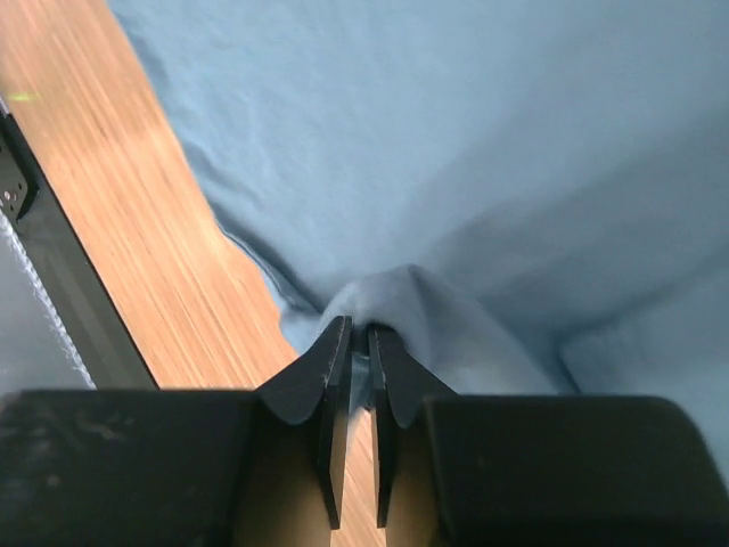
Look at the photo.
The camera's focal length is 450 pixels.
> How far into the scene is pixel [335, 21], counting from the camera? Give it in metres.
It's roughly 0.198 m from the lens.
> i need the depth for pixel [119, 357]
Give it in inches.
I'd say 16.1 in.
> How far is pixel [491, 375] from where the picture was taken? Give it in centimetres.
About 17.5 cm.
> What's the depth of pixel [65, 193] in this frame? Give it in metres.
Depth: 0.384 m.
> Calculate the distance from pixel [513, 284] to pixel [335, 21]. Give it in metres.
They're about 0.140 m apart.
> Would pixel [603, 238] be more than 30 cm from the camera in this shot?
No.
